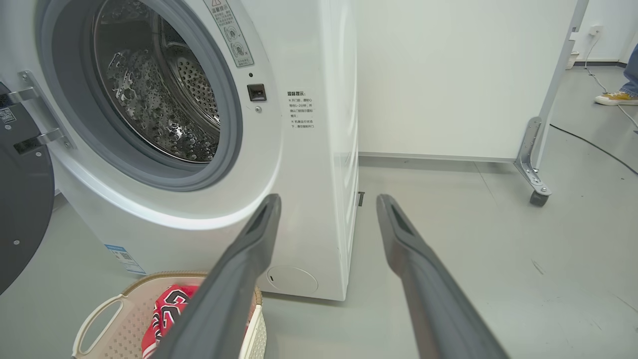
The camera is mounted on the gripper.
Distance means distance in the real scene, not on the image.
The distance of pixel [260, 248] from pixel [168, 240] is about 50.3 centimetres.
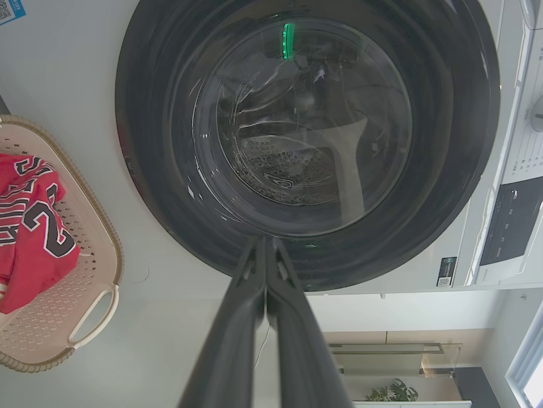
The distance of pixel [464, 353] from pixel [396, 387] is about 80.5 centimetres.
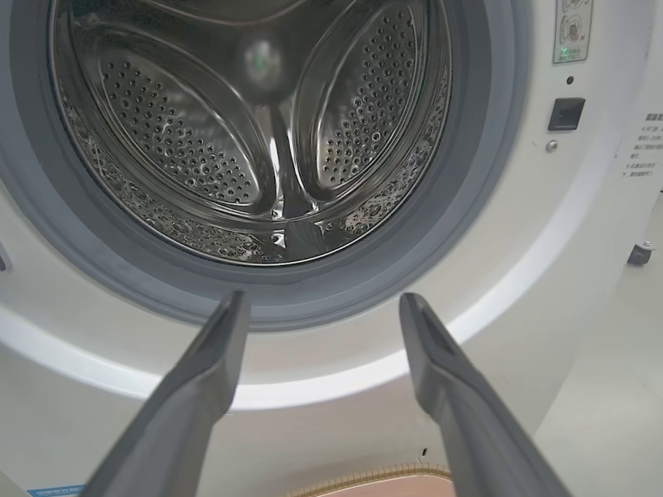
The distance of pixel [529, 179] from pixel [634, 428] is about 51.0 centimetres.
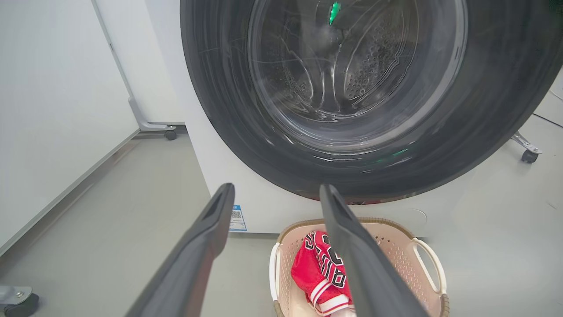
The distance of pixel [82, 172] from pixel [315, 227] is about 80.0 centimetres.
